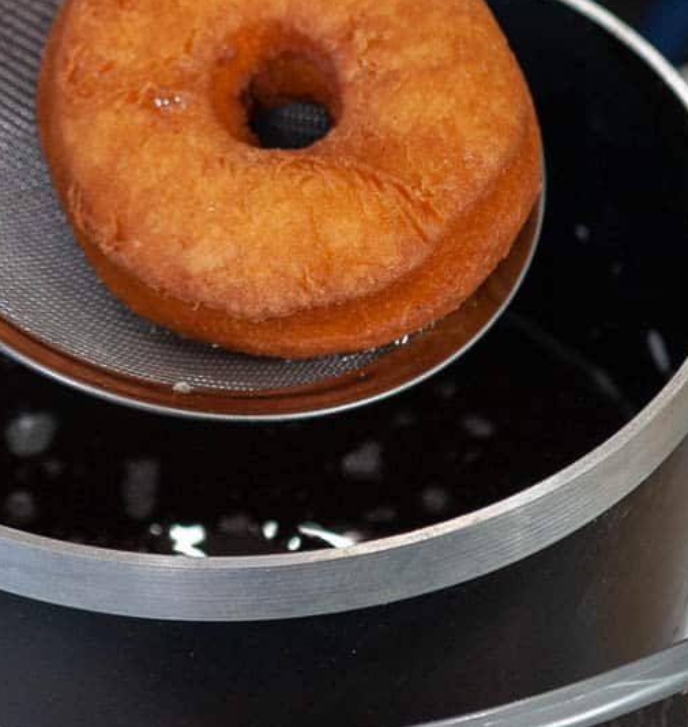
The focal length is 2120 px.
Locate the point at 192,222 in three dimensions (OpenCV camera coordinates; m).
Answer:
(-0.04, -0.03, 0.51)

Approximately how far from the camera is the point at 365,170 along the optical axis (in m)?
0.52

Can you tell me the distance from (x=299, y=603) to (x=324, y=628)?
0.6 inches

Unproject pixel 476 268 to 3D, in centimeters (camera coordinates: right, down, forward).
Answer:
(3, -2, 54)

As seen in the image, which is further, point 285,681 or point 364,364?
point 364,364

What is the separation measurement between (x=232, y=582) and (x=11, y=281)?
16 cm

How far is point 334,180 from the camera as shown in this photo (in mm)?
516

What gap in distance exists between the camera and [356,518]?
58 cm

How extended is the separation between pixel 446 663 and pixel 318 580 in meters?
0.05

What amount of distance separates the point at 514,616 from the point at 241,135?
17 cm

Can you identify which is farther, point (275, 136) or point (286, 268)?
point (275, 136)

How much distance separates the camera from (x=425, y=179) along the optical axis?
0.52 metres

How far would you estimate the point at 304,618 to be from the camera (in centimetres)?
44

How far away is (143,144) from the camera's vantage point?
0.52 m

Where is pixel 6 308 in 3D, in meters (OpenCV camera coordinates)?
(-0.09, -0.01, 0.55)

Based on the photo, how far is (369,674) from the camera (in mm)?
458

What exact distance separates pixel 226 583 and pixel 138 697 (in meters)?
0.05

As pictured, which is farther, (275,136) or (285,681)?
(275,136)

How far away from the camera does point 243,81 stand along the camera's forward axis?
563mm

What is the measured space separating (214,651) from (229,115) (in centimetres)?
17

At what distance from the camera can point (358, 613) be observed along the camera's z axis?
44cm
